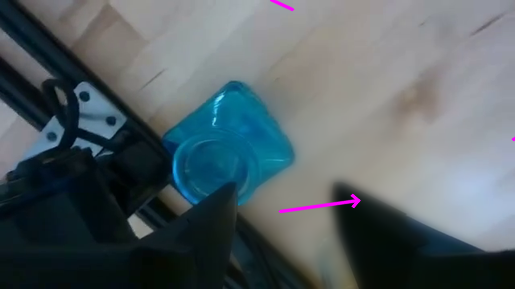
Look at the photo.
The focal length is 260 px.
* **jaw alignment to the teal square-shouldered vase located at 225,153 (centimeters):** 2.9 to the left, 0.4 up
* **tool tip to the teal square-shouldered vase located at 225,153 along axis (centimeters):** 3.7
